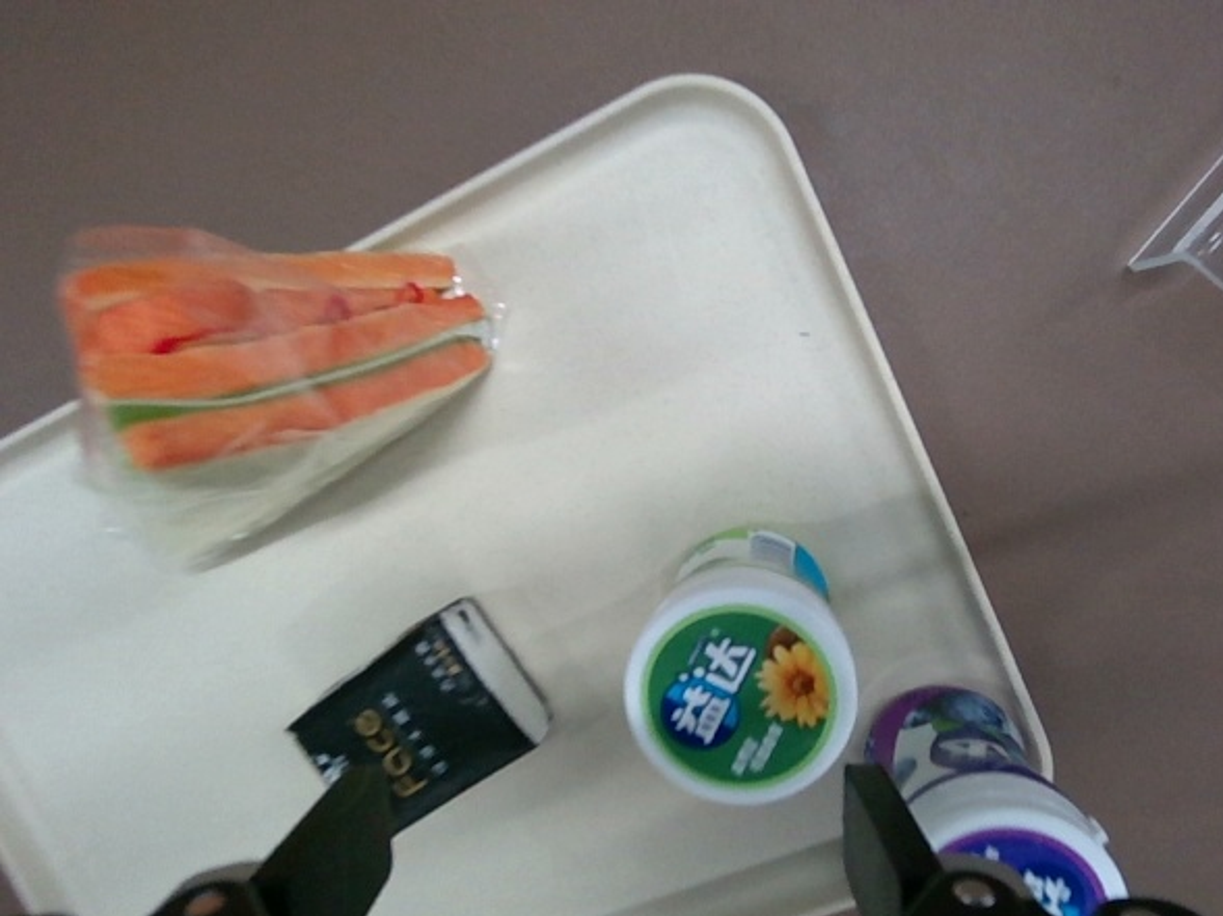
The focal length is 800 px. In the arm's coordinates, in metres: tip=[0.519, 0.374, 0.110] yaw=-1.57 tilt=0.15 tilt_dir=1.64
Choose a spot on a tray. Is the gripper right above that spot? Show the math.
Tray: pixel (623, 356)
Spot straight below the gripper: (653, 709)
Gap right in the image ≈ -0.023 m
Gap up in the image ≈ 0.084 m
Image right, in the arm's axes = (cos(yaw), sin(yaw)) = (cos(-1.57), sin(-1.57)) = (0.001, -1.000)
Image up, in the arm's axes = (-sin(yaw), cos(yaw)) = (1.000, 0.001)
Move = gap right × image right + gap up × image up = -0.023 × (0.001, -1.000) + 0.084 × (1.000, 0.001) = (0.084, 0.023) m
New position = tip + move = (0.519, 0.374) + (0.084, 0.023) = (0.603, 0.397) m
Distance to move = √(0.084² + 0.023²) = 0.087 m
Lined up (within 0.02 m)? 0.087 ≥ 0.02, so no
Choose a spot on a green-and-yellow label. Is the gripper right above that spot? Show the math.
Green-and-yellow label: pixel (742, 684)
Spot straight below the gripper: (653, 709)
Gap right in the image ≈ 0.021 m
Gap up in the image ≈ 0.006 m
Image right, in the arm's axes = (cos(yaw), sin(yaw)) = (cos(-1.57), sin(-1.57)) = (0.001, -1.000)
Image up, in the arm's axes = (-sin(yaw), cos(yaw)) = (1.000, 0.001)
Move = gap right × image right + gap up × image up = 0.021 × (0.001, -1.000) + 0.006 × (1.000, 0.001) = (0.006, -0.021) m
New position = tip + move = (0.519, 0.374) + (0.006, -0.021) = (0.525, 0.353) m
Distance to move = √(0.006² + (-0.021)²) = 0.022 m
Lined up (within 0.02 m)? 0.022 ≥ 0.02, so no
